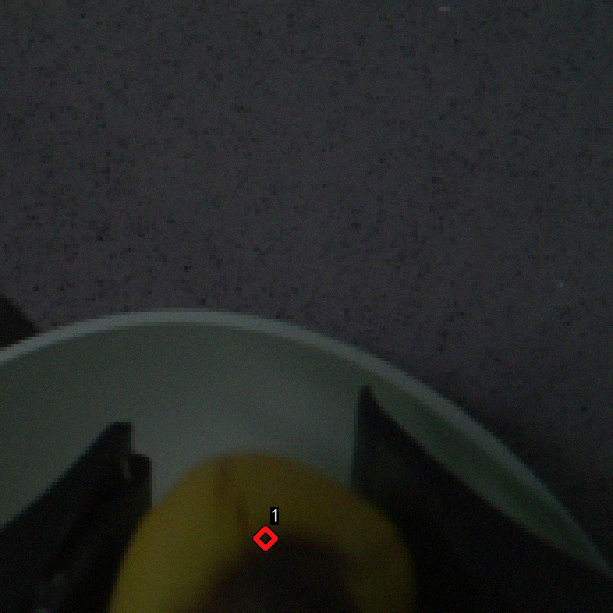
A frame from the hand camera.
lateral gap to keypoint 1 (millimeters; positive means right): 1
